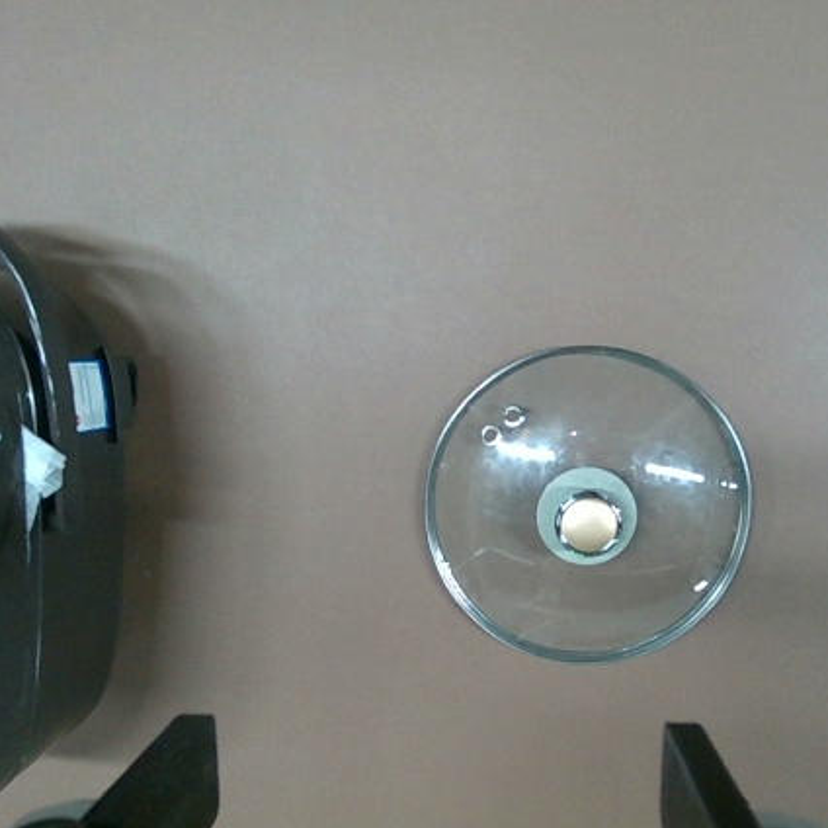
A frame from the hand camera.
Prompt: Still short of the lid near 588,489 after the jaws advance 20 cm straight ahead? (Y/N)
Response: Y

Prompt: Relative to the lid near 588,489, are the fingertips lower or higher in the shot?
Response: lower

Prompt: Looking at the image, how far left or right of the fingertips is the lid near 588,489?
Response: 7.9 cm right

